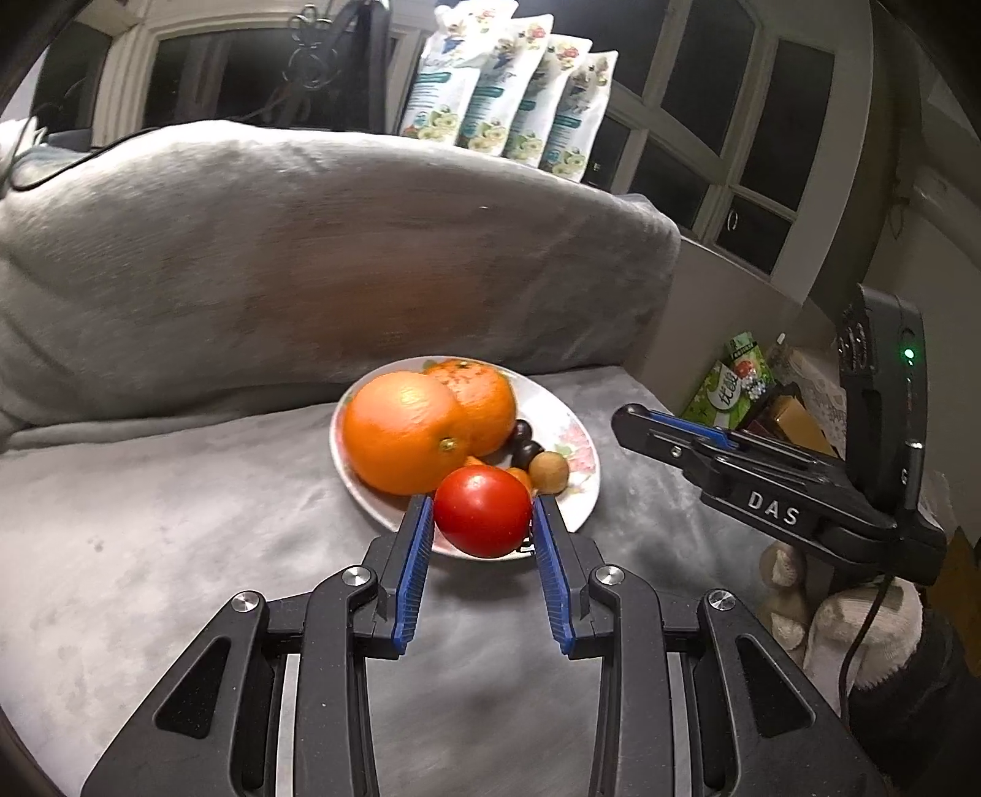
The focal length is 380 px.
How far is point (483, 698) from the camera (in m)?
0.14
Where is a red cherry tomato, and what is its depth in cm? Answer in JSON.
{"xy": [484, 510], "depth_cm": 11.3}
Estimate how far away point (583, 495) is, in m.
0.23
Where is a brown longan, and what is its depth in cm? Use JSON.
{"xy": [548, 470], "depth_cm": 22.6}
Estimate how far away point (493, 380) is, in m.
0.25
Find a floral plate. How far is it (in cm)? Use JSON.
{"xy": [580, 484], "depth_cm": 24.1}
